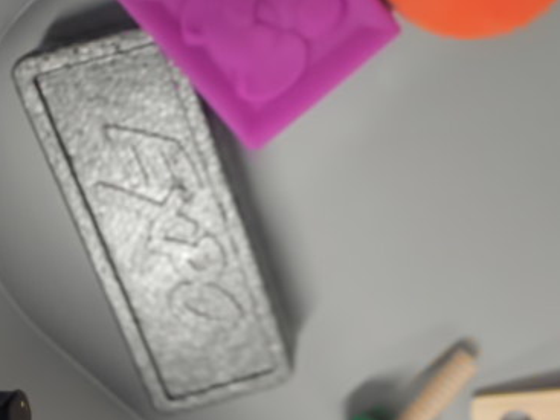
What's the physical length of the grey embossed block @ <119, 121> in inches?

4.8 inches

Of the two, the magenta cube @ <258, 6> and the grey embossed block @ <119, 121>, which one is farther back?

The grey embossed block

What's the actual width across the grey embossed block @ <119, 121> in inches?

1.8 inches

